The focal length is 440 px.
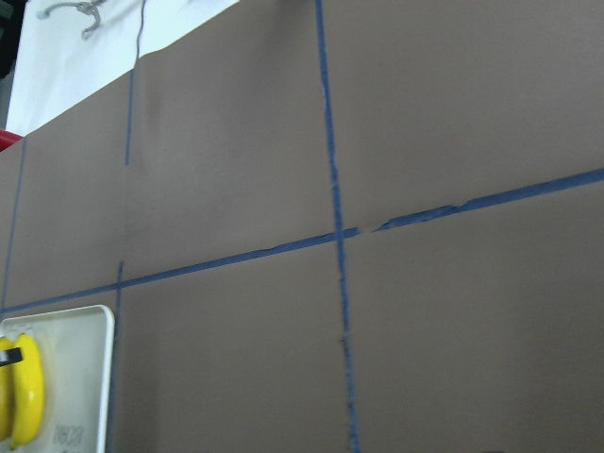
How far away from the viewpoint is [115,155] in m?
0.776

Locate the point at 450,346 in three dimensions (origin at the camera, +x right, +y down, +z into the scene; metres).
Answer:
(0.133, 0.110, 0.394)

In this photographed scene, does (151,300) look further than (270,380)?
Yes

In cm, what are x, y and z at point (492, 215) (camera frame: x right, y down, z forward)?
(17.2, -0.9, 39.7)

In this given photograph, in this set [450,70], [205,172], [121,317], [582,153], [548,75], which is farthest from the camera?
[121,317]

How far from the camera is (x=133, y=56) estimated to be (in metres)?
1.007

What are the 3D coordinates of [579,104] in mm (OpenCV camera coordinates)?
(239, -104, 375)

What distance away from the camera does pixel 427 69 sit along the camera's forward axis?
0.464 metres

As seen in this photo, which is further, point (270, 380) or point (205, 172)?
point (205, 172)

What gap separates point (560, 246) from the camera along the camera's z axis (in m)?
0.362

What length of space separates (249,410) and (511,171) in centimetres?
37.8

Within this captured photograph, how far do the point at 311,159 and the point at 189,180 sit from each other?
21.8 cm

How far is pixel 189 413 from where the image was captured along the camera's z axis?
554mm

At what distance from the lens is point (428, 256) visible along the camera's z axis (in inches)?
16.63

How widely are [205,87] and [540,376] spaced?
1.889ft

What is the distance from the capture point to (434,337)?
1.323 ft

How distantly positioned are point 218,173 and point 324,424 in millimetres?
354

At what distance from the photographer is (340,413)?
0.439 metres

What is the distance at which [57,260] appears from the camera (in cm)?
81.8

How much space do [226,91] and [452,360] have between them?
1.554 feet

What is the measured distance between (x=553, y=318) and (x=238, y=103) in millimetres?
470

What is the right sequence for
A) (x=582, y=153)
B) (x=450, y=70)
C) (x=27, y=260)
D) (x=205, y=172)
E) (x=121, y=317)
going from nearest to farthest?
(x=582, y=153)
(x=450, y=70)
(x=205, y=172)
(x=121, y=317)
(x=27, y=260)

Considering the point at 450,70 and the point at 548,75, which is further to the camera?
the point at 450,70
